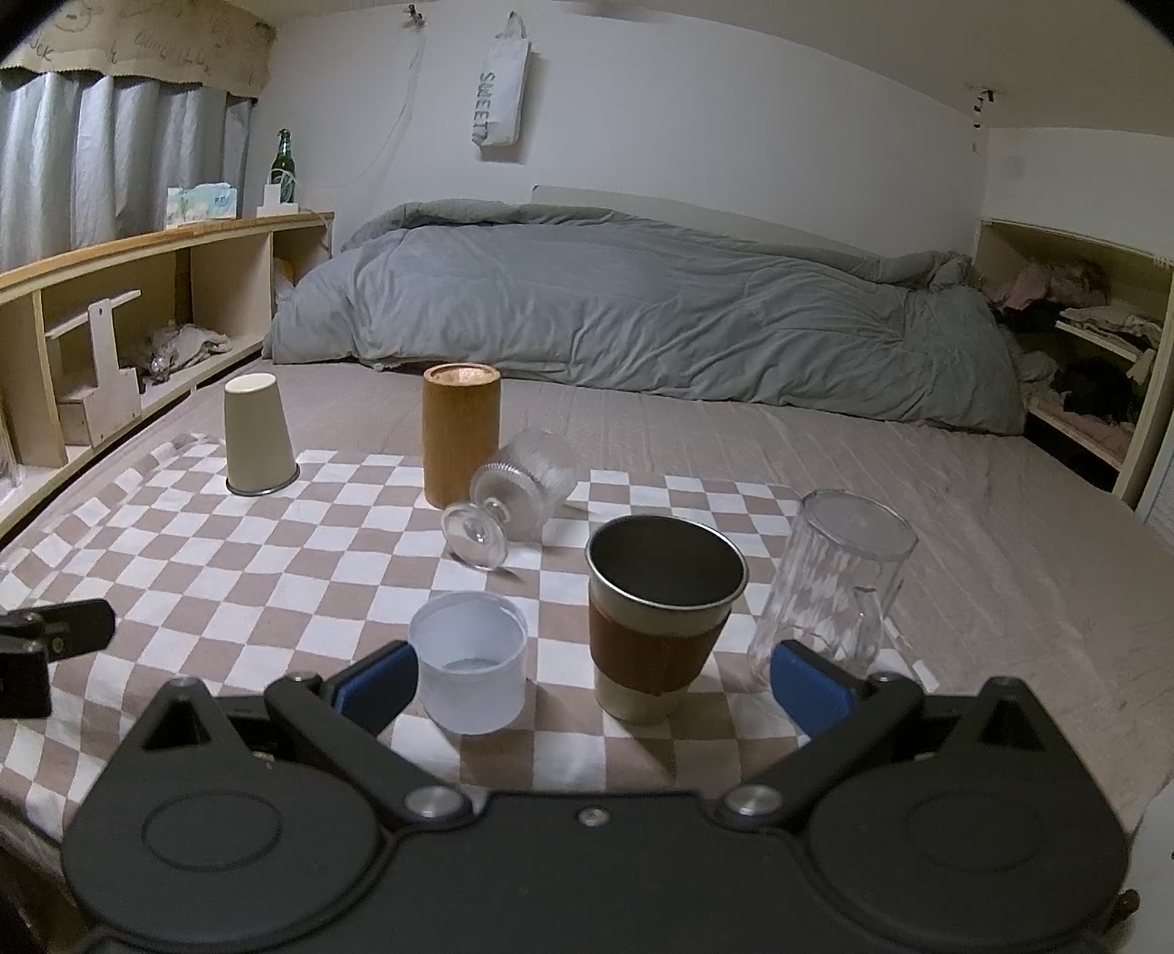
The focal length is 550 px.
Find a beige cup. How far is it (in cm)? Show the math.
Pixel: (666, 577)
Edges: (665, 516), (673, 710)
Apparent size = sqrt((673 - 665)^2 + (710 - 516)^2) = 194 px
Physical size: about 11.2 cm
Depth = focal length * physical size / apparent size = 550 * 11.2 / 194 = 31.8 cm
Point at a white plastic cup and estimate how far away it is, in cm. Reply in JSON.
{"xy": [467, 641], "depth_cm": 31.1}
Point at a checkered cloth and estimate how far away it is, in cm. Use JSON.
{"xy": [230, 591], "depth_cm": 34.7}
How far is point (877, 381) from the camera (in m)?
1.139
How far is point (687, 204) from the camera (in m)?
1.294
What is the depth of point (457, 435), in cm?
45.5
